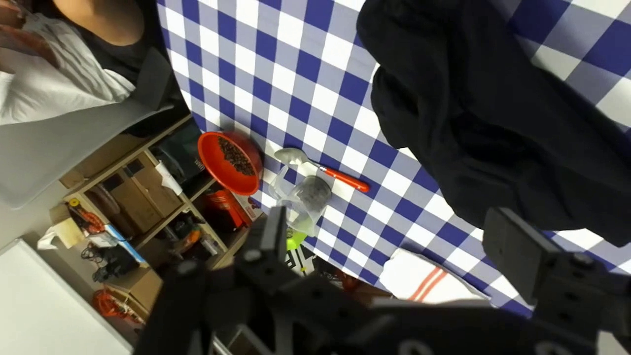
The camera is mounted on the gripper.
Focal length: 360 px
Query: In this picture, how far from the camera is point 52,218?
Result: About 1.58 meters
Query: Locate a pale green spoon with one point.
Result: Pale green spoon not found
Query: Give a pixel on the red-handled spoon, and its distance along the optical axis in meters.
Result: 345,180, 0.66 meters
